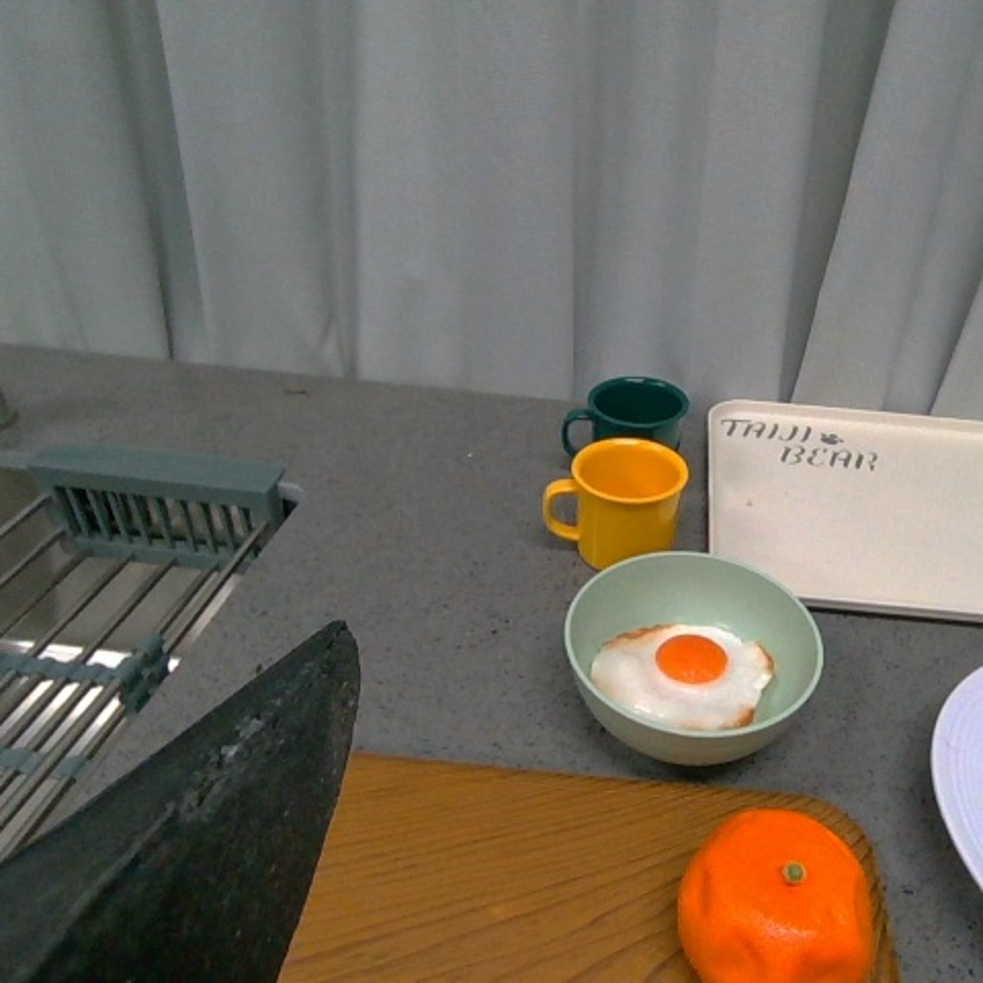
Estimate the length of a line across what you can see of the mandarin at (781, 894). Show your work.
Actual size ≈ 7.4 cm
Endpoints: (678, 894), (873, 894)
Size in pixels = 873 − 678 = 195 px
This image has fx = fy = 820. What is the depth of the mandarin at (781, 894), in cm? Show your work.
Distance = focal length × actual size ÷ size in pixels = 820 × 7.4 ÷ 195 = 31.1 cm
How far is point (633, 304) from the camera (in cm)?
71.5
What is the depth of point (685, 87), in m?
0.611
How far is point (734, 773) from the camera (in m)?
0.422
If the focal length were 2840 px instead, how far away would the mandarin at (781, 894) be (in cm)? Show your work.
Distance = focal length × actual size ÷ size in pixels = 2840 × 7.4 ÷ 195 = 107.8 cm
